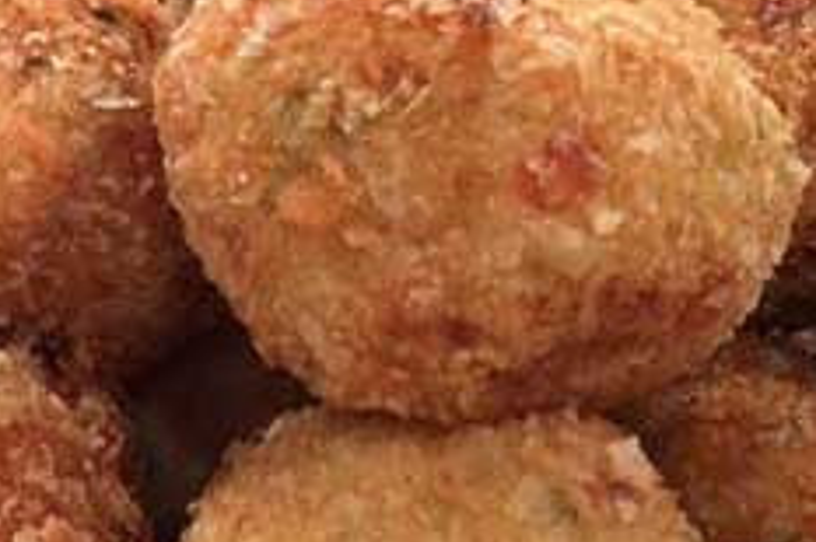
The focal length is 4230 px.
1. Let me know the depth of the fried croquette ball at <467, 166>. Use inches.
About 13.7 inches.
